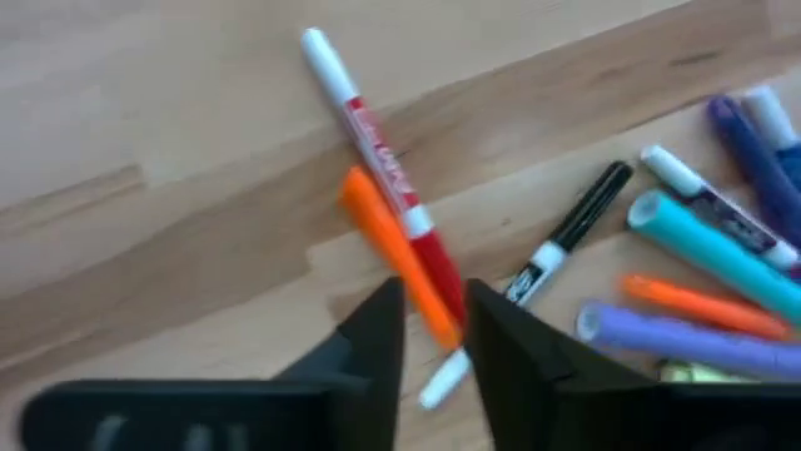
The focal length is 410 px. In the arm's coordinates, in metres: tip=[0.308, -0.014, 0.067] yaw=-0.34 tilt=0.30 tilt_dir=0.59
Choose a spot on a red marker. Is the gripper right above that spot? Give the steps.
Red marker: at (398, 193)
Spot straight below the gripper: (401, 259)
Error right in the image ≈ -0.001 m
Error up in the image ≈ 0.027 m
Image right, in the arm's axes = (cos(yaw), sin(yaw)) = (cos(-0.34), sin(-0.34)) = (0.943, -0.333)
Image up, in the arm's axes = (-sin(yaw), cos(yaw)) = (0.333, 0.943)
Move = error right * image right + error up * image up = -0.001 * (0.943, -0.333) + 0.027 * (0.333, 0.943) = (0.008, 0.026) m
Target = tip + move = (0.308, -0.014) + (0.008, 0.026) = (0.316, 0.012) m
Length of the move = sqrt(0.008^2 + 0.026^2) = 0.027 m
Lined up (within 0.02 m)? 0.027 >= 0.02, so no
